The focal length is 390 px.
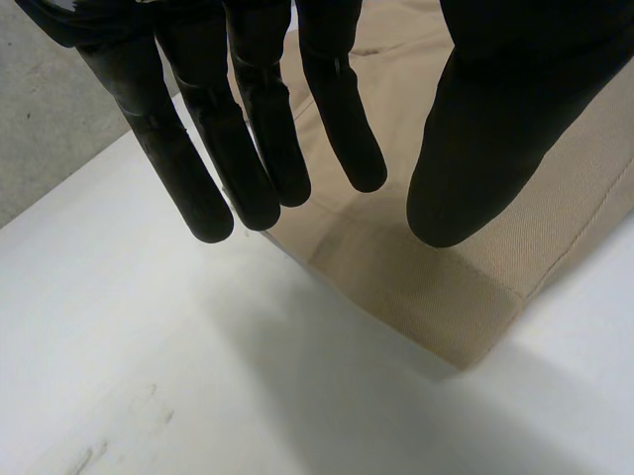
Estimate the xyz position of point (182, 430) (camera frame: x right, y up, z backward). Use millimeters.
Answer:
(-64, -90, -183)

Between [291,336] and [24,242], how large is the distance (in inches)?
18.45

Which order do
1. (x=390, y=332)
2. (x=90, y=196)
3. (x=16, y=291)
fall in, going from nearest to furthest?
(x=390, y=332), (x=16, y=291), (x=90, y=196)

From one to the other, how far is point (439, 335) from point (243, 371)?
96mm

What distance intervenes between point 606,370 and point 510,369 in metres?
0.029

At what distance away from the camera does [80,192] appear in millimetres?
530

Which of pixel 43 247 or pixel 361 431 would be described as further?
pixel 43 247

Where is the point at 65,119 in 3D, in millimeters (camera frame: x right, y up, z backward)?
(-400, 193, -612)

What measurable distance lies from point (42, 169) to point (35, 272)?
0.306m

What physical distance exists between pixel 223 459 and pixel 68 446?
103 millimetres

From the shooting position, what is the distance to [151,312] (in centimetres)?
25.7

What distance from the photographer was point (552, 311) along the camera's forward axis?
0.146 metres

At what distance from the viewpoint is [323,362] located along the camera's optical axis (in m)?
0.175

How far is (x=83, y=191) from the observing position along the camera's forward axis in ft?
1.734

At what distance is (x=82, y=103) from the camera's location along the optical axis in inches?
24.34

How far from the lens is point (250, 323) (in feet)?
0.692

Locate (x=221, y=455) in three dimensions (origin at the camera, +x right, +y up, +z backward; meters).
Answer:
(-0.041, -0.092, -0.166)

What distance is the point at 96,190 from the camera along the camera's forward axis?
1.646ft

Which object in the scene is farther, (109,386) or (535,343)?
(109,386)

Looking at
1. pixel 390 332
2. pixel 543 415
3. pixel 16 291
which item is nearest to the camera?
pixel 543 415

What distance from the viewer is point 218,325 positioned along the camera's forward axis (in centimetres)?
22.1

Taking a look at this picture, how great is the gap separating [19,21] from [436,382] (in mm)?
713
